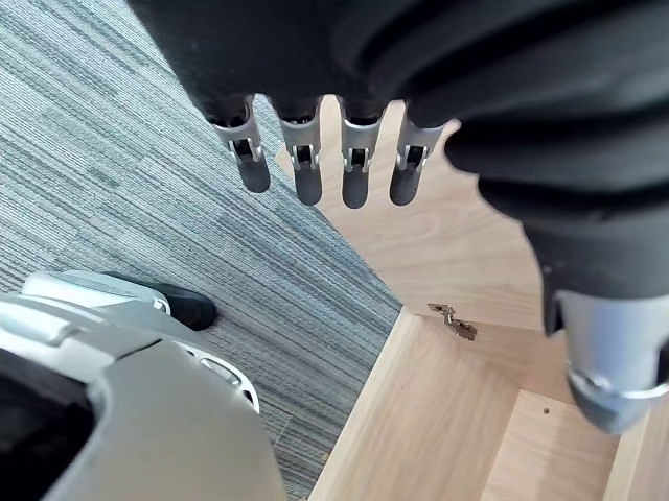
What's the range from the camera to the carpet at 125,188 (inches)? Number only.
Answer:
21.0
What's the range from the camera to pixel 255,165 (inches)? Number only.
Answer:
5.4
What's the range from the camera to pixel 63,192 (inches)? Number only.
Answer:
19.6
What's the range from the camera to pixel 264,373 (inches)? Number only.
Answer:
23.8
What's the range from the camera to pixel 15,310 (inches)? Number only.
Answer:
4.7
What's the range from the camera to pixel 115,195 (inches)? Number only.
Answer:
20.7
